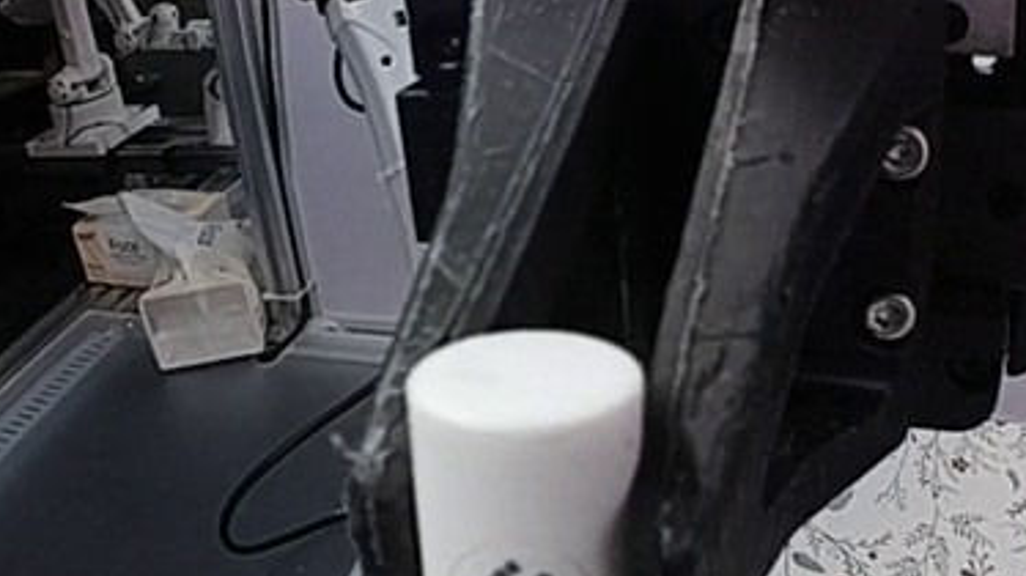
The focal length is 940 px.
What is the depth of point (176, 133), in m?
1.203
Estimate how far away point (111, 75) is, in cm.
121.6
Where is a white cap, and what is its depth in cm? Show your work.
Position in the image: (522, 418)
Edges: (423, 558), (613, 558)
Size in pixels = 613 - 423 = 190 px
Physical size: about 1.2 cm
Depth = focal length * physical size / size in pixels = 940 * 1.2 / 190 = 5.9 cm
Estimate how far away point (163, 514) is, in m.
0.596
